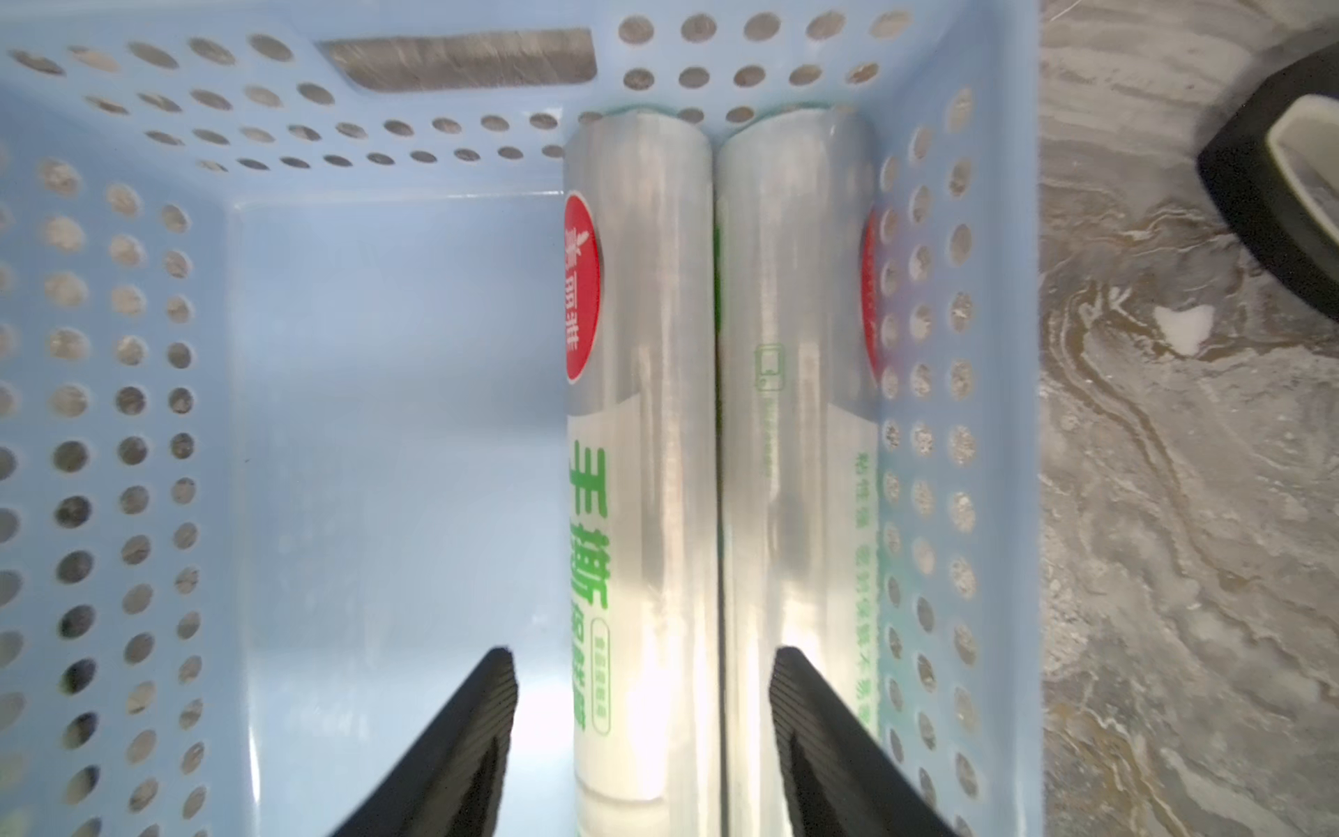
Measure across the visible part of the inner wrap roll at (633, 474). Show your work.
Real size ~ 4.4 cm
Opposite edges: (569, 475), (715, 473)
Size in pixels = sqrt((715 - 569)**2 + (475 - 473)**2) = 146 px
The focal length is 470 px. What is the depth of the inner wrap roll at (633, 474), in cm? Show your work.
Depth = focal length * real size / size in pixels = 470 * 4.4 / 146 = 14.2 cm
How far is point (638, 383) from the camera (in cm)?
13.6
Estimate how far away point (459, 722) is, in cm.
7.2
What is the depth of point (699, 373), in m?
0.140
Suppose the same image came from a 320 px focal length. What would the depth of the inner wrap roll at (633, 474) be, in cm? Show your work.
Depth = focal length * real size / size in pixels = 320 * 4.4 / 146 = 9.6 cm
